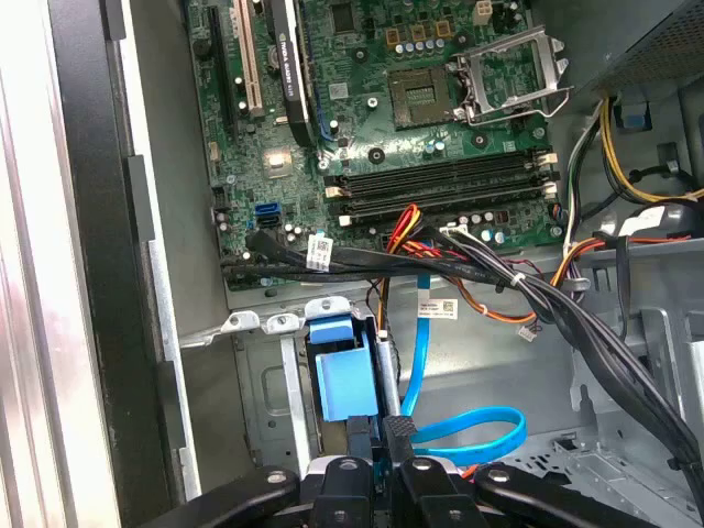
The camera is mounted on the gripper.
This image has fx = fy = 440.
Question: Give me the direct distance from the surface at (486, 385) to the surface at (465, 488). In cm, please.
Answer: 22.9 centimeters.

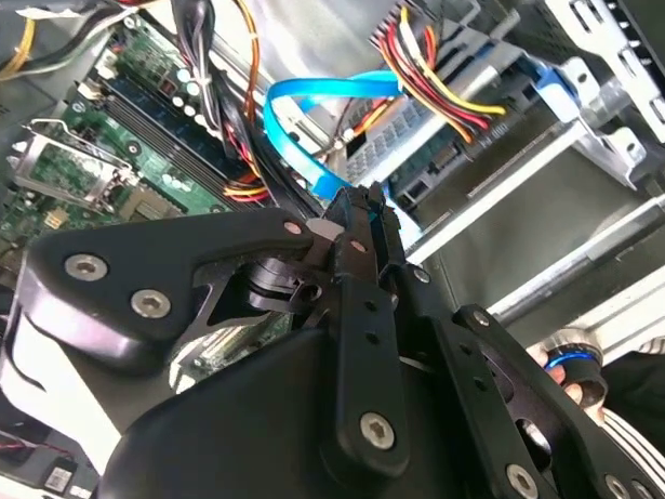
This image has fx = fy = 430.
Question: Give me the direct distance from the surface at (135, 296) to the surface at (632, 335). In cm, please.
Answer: 49.7 centimeters.

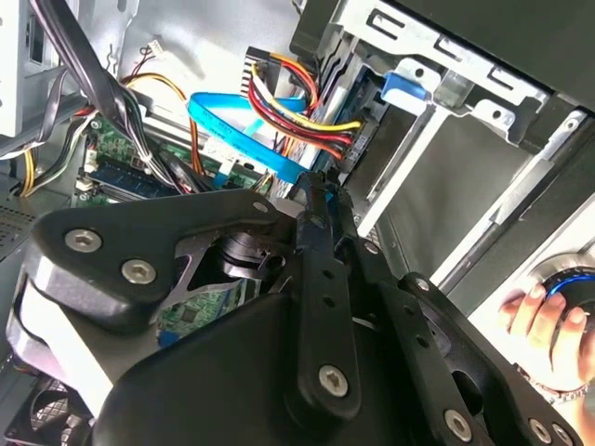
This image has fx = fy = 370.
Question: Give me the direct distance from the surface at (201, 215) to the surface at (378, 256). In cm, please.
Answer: 6.1 centimeters.

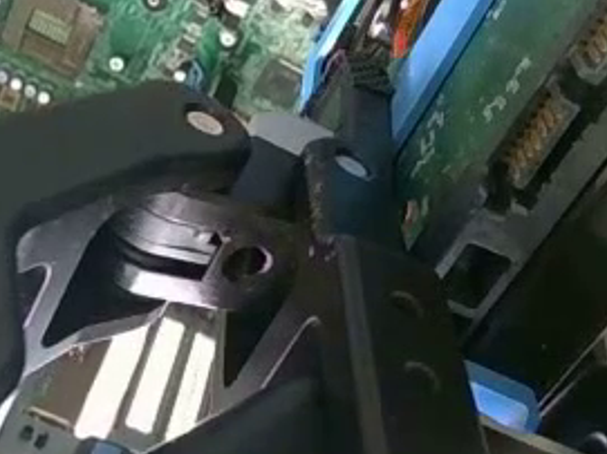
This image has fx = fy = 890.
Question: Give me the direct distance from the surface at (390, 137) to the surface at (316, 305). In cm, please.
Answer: 4.8 centimeters.

